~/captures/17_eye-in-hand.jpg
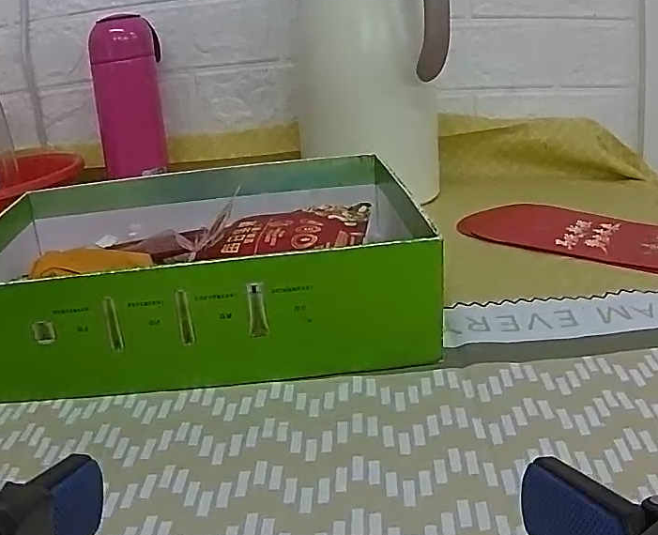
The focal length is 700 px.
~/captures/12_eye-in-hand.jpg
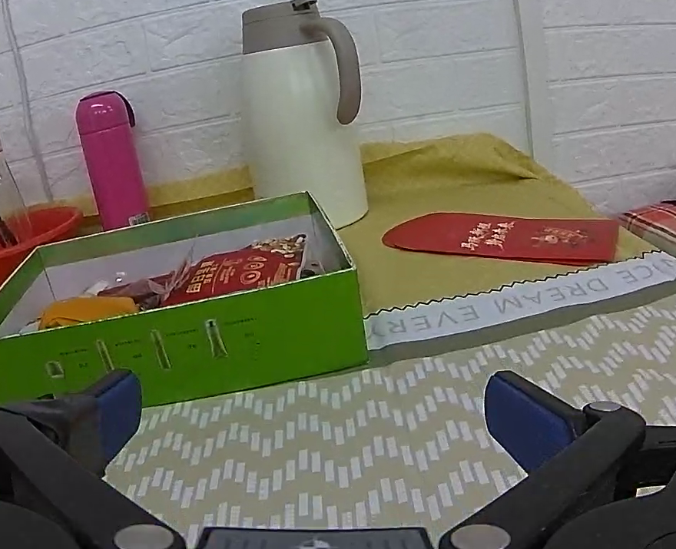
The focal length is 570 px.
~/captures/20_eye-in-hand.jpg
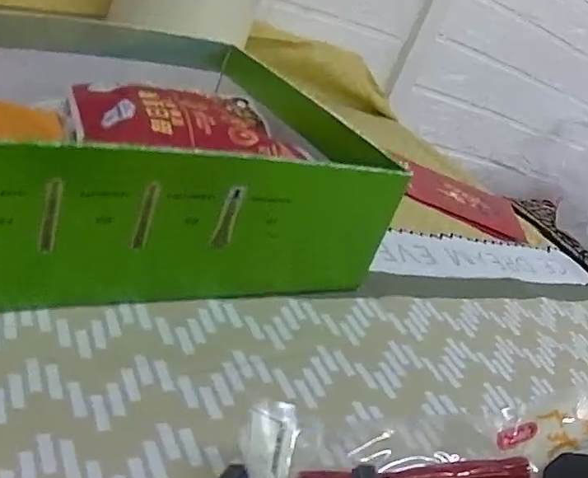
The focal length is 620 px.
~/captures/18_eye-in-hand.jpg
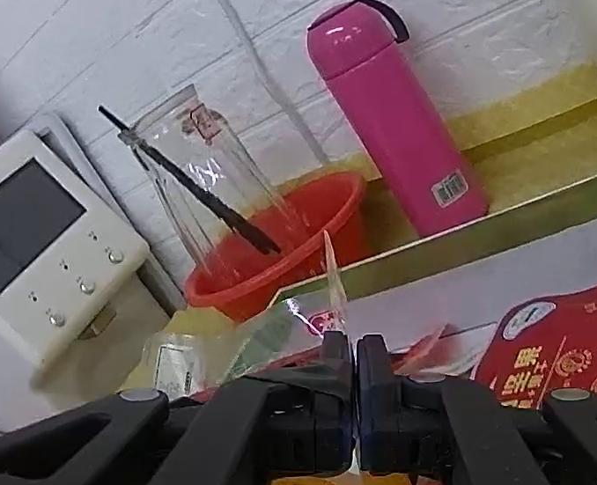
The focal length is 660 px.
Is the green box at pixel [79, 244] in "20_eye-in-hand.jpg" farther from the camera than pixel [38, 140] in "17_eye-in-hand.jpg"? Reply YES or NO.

NO.

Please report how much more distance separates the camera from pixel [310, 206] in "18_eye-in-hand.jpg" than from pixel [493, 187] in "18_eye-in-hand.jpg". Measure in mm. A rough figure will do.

Roughly 87 mm.

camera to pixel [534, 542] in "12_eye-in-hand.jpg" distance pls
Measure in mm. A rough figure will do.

Roughly 58 mm.

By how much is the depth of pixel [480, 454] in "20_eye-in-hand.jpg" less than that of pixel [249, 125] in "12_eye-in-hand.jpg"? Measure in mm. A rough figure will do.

388 mm.

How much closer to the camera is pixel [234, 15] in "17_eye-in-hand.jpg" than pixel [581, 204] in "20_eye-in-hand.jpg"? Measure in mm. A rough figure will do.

160 mm.

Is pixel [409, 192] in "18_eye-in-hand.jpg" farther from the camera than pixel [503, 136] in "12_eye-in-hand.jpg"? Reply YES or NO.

NO.

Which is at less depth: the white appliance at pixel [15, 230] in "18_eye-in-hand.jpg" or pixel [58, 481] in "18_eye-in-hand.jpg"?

Pixel [58, 481] in "18_eye-in-hand.jpg".

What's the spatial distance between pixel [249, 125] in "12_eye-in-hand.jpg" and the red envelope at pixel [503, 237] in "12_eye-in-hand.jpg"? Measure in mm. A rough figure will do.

Roughly 305 mm.

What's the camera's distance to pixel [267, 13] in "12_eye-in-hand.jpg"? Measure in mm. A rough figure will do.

Roughly 568 mm.

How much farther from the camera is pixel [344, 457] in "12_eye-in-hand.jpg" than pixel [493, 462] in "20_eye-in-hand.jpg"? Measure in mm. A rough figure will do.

125 mm.

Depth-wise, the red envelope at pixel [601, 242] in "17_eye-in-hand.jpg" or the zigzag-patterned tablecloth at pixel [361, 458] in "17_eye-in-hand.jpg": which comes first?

The zigzag-patterned tablecloth.

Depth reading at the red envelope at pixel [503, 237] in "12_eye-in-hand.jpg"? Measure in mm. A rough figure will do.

Roughly 536 mm.

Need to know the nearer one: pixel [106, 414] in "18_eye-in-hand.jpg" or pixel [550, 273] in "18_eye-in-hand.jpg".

Pixel [106, 414] in "18_eye-in-hand.jpg".

